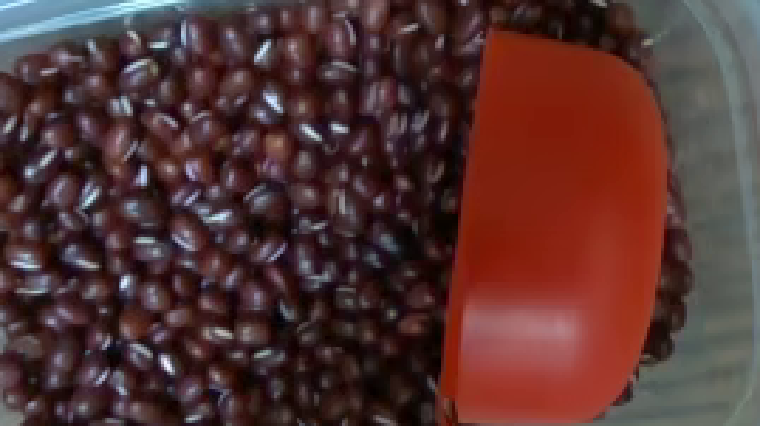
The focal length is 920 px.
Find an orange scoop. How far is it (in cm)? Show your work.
Location: (566, 184)
Endpoints: (458, 225), (660, 250)
Span in pixels = √((660 - 458)² + (250 - 225)²) = 204 px
True span ≈ 2.9 cm
Distance from the camera = focal length · true span / span in pixels = 920 · 2.9 / 204 = 13.1 cm
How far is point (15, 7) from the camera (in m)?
0.135
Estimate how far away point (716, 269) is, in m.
0.219
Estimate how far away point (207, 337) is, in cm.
17.9
